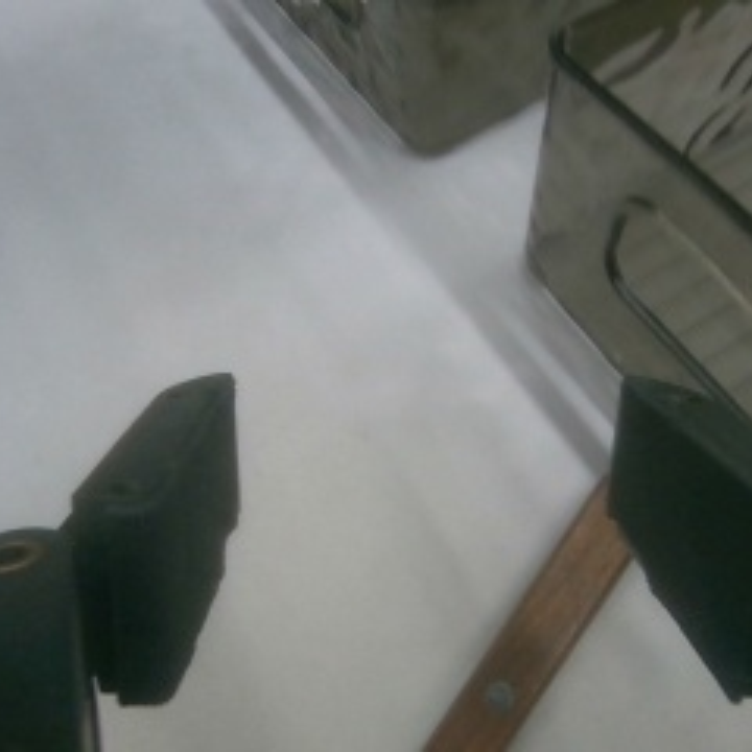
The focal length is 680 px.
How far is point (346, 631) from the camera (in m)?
0.17
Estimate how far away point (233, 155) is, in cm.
24.3
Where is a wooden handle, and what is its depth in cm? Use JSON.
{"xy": [571, 584], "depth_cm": 15.6}
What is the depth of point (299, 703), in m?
0.16
